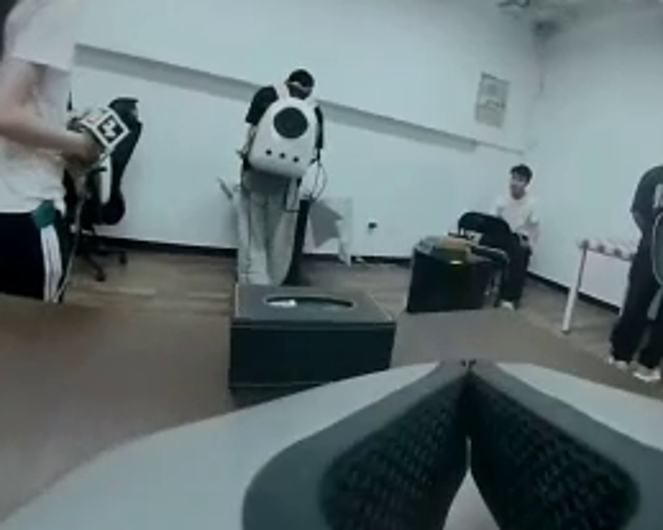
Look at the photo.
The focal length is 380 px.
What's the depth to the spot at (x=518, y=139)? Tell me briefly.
Maybe 14 feet.

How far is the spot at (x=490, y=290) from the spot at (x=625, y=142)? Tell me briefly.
Somewhere around 7 feet.

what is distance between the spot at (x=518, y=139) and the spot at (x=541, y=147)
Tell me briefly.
Looks like 1 foot.

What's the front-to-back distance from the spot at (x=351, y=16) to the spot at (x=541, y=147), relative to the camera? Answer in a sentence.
I'd say 3 feet.

